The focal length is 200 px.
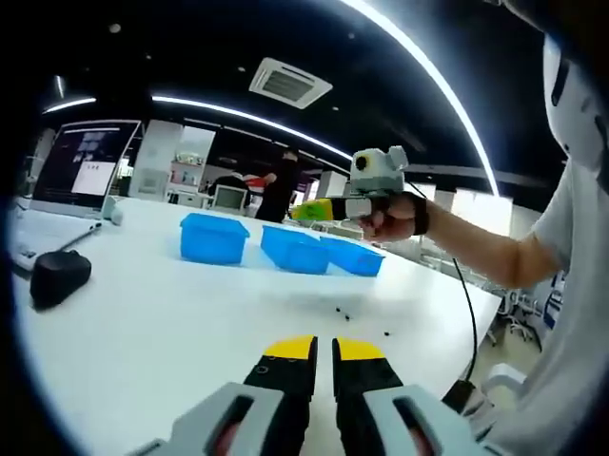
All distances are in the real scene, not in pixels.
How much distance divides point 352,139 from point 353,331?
4109 millimetres

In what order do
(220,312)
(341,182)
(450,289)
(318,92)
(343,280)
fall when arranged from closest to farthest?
(220,312), (343,280), (450,289), (318,92), (341,182)

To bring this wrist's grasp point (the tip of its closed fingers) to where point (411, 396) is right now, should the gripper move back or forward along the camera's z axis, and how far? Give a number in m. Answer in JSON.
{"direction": "back", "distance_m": 0.074}

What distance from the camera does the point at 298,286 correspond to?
300mm

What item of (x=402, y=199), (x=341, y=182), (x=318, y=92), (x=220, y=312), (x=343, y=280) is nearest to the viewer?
(x=220, y=312)

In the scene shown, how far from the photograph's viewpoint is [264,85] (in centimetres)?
199.2

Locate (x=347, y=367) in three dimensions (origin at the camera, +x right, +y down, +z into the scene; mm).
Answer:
(13, 54, 77)

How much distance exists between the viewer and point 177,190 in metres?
3.026

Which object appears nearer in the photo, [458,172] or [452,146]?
[452,146]

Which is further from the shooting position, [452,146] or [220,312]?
[452,146]

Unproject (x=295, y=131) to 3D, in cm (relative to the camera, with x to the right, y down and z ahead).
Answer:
(-48.5, -237.5, 365.5)

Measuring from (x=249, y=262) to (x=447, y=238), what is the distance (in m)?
0.339

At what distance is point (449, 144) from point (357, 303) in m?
3.567

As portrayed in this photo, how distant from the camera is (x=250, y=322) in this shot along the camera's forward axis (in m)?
0.173

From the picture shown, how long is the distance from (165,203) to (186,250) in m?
0.826

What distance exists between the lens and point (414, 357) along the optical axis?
16.9 cm

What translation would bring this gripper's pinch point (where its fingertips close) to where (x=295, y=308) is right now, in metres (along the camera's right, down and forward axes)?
(-0.025, 0.023, 0.105)

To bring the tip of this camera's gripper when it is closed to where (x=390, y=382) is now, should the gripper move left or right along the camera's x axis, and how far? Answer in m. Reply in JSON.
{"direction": "right", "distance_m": 0.032}

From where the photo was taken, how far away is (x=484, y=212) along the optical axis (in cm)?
329.4

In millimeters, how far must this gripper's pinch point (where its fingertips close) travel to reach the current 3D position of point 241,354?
64

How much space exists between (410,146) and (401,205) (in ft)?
12.301

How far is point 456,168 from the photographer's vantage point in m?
3.147

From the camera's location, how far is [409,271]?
2.370 feet

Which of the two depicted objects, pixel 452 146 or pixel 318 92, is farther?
pixel 452 146

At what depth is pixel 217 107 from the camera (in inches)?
110.36

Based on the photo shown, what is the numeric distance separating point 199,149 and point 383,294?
165.79 inches

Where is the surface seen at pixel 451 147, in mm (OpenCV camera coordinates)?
(2274, -1689, 2580)
